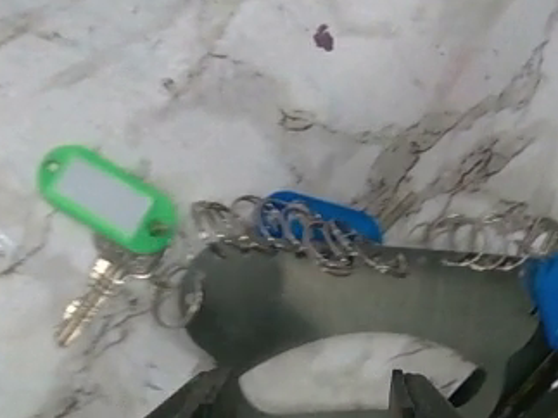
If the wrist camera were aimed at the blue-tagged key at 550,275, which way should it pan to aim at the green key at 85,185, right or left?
Left.
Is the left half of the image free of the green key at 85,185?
No.
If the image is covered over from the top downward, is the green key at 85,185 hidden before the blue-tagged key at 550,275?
Yes.
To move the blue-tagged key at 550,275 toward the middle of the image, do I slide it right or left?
Left.
